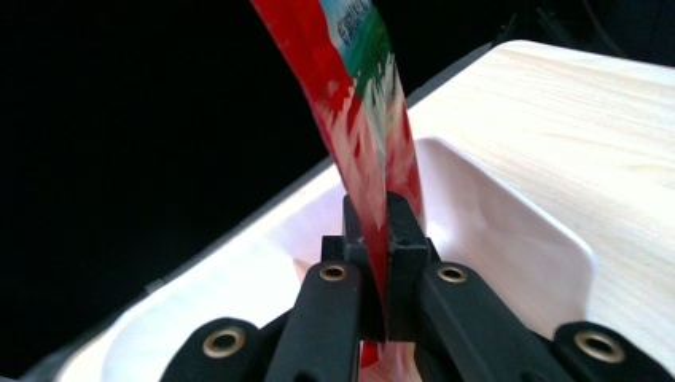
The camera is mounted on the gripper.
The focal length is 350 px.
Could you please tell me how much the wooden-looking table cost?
Can't tell from the photo.
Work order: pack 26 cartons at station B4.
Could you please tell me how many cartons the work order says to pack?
The work order says to pack 26 cartons.
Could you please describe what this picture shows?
A black gripper holds a shiny red and green packet over a white container on a light wood-grain surface, with a dark background.
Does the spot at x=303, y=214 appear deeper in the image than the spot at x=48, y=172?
No.
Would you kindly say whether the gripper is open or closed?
Closed on an item.
